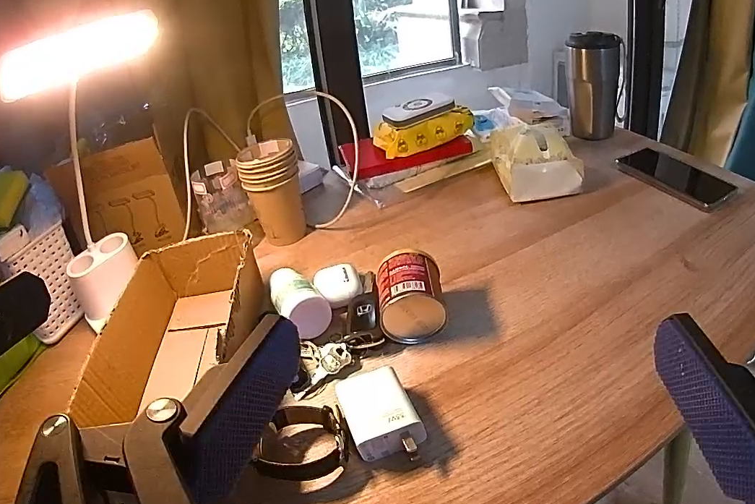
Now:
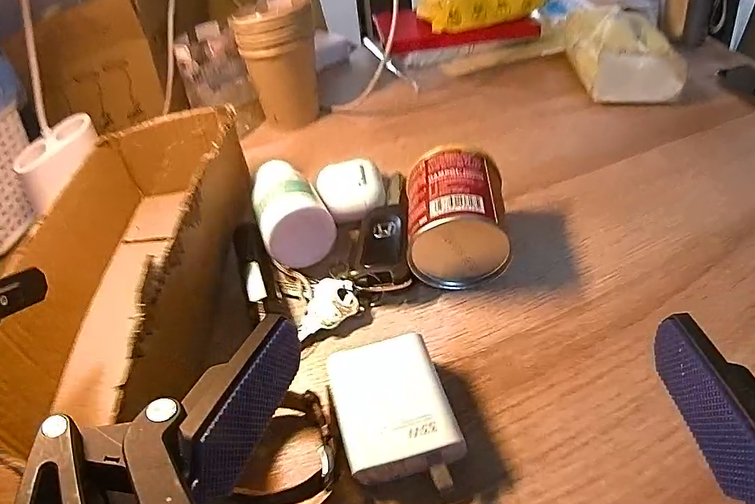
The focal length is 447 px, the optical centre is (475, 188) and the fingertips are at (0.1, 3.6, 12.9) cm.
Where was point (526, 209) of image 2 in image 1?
[460, 288]
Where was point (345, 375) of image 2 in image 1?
[347, 392]
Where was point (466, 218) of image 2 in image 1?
[414, 295]
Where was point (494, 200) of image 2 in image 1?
[432, 284]
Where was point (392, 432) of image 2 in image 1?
[378, 419]
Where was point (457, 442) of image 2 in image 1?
[418, 423]
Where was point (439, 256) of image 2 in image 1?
[400, 321]
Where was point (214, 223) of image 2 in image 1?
[247, 312]
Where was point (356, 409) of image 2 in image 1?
[355, 410]
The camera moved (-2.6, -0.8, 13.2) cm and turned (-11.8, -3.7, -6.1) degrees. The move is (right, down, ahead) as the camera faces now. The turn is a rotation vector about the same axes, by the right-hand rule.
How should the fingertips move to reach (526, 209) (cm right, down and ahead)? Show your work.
Same point in image 1: (460, 288)
Lens distortion: small
Without the rotation = (460, 288) rotated by (11.8, 3.7, 6.1) degrees = (483, 194)
Shift in x = 483 - 526 = -43 px
Pixels from centre = 483 - 475 = 8 px
Depth = (focal length * move right - pixels from centre * move ahead) / shift = (447 * (-2.6) - 8 * 13.2) / (-43) = (-1162.2 - 105.6) / (-43) = -1267.8 / (-43) = 29.5 cm
Right of the camera = (x - centre x) * depth / focal length = (526 - 475) * 29.5 / 447 = 3.4 cm
Down from the camera = (y - centre y) * depth / focal length = (209 - 188) * 29.5 / 447 = 1.4 cm
From the fingertips = (right, down, depth) - fingertips = (3.4, 1.4, 29.5) - (0.1, 3.6, 12.9) = (3.3, -2.2, 16.6) cm
Is that point where the fingertips would close? no
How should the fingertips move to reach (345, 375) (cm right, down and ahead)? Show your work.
Same point in image 1: (347, 392)
Lens distortion: too large to triangulate
Depth by eye ~ 17.4 cm
Right of the camera ~ -5.6 cm
Down from the camera ~ 8.0 cm
From the fingertips = (right, down, depth) - fingertips = (-5.6, 8.0, 17.4) - (0.1, 3.6, 12.9) = (-5.7, 4.4, 4.5) cm
Is that point where the fingertips would close? no
